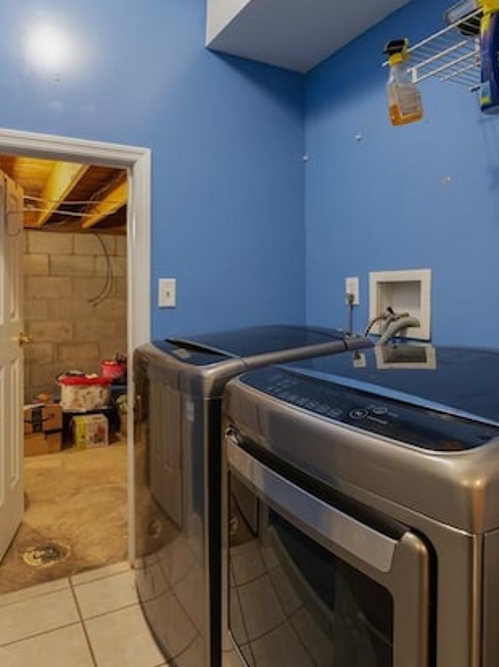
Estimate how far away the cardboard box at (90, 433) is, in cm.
364.8
